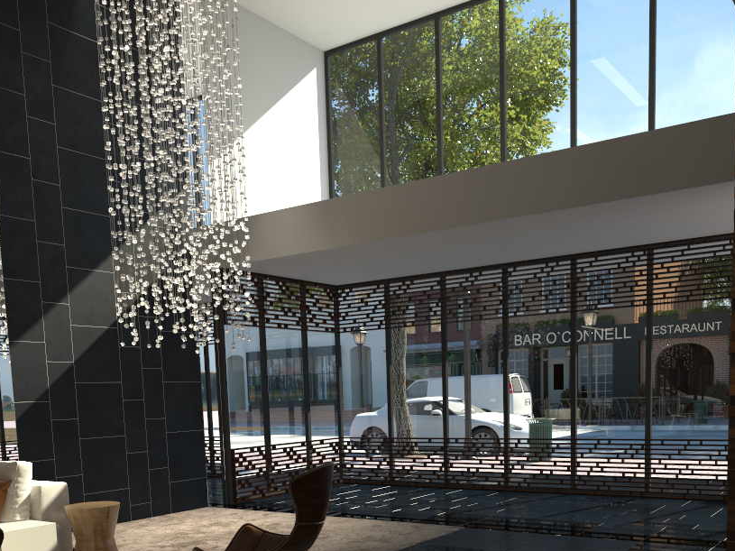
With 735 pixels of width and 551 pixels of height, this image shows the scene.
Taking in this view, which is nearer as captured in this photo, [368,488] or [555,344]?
[555,344]

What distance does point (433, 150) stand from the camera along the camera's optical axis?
35.0 feet

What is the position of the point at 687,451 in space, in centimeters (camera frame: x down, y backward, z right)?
(188, -837, 353)

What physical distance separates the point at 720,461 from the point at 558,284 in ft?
8.90

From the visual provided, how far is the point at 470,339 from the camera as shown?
396 inches

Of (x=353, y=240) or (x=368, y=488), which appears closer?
(x=353, y=240)

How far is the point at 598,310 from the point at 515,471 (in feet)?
7.08

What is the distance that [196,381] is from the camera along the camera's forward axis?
9.00 meters

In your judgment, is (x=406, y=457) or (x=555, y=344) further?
(x=406, y=457)

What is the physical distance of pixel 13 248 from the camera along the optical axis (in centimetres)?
743

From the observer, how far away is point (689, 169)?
6.55 meters

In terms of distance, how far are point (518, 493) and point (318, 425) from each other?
9.87 feet

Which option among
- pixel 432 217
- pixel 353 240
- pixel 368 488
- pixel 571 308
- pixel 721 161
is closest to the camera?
pixel 721 161

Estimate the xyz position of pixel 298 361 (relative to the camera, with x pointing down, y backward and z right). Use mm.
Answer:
(1124, -10532, -933)

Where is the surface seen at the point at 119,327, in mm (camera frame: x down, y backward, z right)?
(536, -8246, -2578)

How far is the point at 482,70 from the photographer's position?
34.1ft

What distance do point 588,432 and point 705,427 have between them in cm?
130

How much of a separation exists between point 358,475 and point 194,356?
3122 mm

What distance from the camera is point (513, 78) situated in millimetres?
10146

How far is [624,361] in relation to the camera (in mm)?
8906

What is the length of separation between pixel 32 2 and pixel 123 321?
3.00 meters

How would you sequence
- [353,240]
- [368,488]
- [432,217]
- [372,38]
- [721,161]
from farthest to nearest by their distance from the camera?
[372,38] → [368,488] → [353,240] → [432,217] → [721,161]

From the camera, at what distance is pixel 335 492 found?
9851 millimetres
